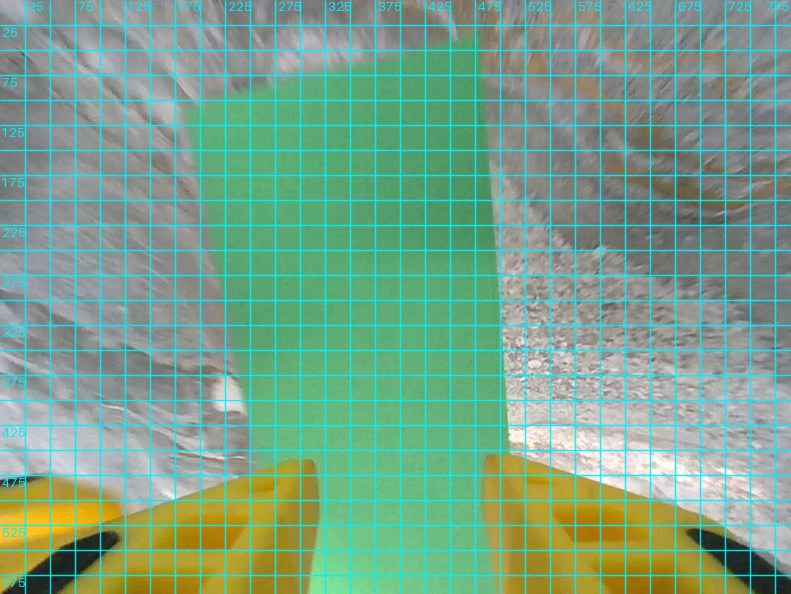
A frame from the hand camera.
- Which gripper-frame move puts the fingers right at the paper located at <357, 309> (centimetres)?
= left by 1.3, up by 0.5, forward by 6.3
